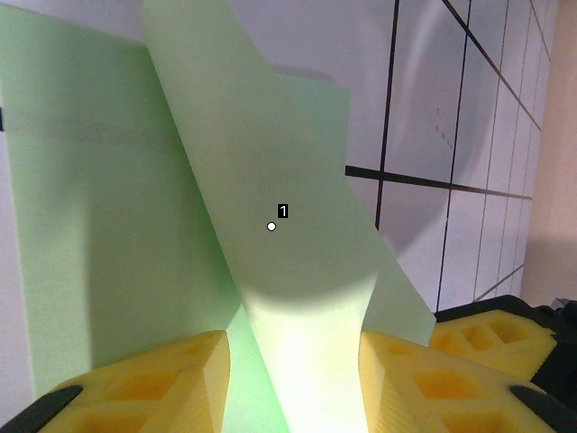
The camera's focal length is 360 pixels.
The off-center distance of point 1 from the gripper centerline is 0.5 centimeters left.
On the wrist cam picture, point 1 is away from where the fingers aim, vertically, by 3.4 centimeters up.
